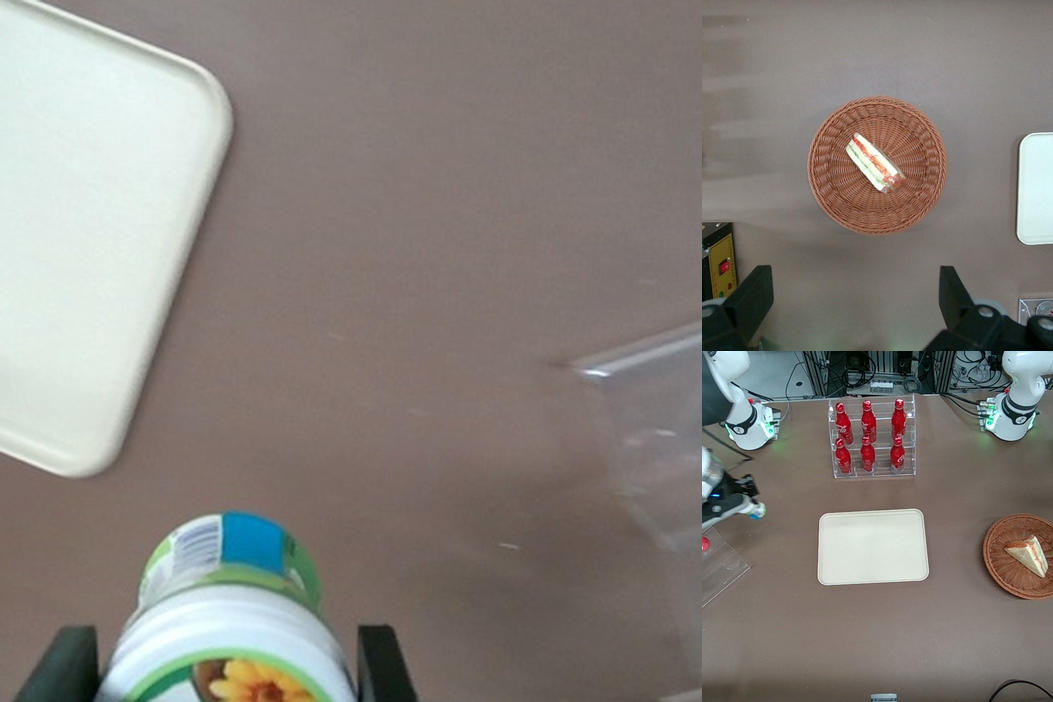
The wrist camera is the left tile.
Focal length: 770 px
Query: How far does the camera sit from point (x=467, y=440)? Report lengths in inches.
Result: 19.3 in
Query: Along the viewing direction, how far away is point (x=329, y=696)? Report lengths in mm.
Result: 138 mm
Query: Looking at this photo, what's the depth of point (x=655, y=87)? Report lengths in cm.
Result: 46.2 cm
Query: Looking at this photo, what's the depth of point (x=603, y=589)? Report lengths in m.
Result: 0.506 m
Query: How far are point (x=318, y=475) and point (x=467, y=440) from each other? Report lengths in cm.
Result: 9.6 cm
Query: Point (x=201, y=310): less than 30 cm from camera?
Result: no
